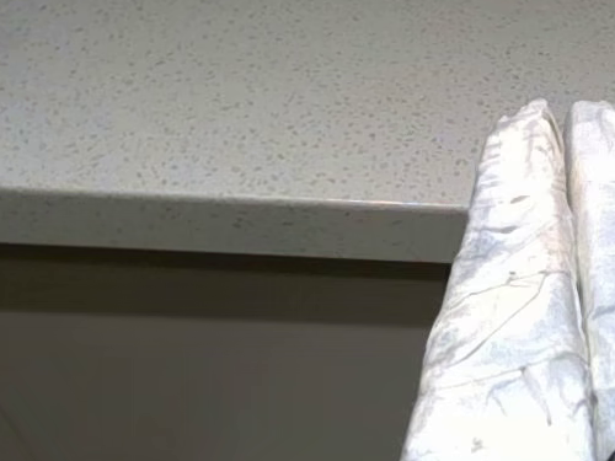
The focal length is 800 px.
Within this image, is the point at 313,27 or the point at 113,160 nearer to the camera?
the point at 113,160

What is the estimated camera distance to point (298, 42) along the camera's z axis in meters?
0.47

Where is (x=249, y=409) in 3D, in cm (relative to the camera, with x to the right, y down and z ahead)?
(-3.4, 11.6, 54.7)

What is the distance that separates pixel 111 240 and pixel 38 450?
288 mm

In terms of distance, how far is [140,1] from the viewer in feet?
1.68

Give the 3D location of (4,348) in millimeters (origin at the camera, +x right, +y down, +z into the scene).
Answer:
(-180, 71, 547)

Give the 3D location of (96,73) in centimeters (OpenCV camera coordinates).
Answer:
(-11.1, -8.6, 46.4)

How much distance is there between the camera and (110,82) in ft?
1.50

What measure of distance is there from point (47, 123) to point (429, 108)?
19.3 cm

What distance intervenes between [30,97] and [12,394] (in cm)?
22.7

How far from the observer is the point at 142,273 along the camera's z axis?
0.46 m

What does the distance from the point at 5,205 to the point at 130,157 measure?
61 millimetres

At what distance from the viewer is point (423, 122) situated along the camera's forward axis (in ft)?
1.34

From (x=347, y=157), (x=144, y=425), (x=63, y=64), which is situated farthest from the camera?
(x=144, y=425)

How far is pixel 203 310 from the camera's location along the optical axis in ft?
1.57

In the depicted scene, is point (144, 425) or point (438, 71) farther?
point (144, 425)

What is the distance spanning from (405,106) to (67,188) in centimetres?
16.7

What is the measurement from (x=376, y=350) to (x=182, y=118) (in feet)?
0.56

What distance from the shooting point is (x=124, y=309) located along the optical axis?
0.49 metres

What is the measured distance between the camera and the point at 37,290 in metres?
0.50

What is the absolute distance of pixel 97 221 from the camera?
0.41 m

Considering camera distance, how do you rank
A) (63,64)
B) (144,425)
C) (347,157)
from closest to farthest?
(347,157) < (63,64) < (144,425)

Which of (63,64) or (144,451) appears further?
(144,451)
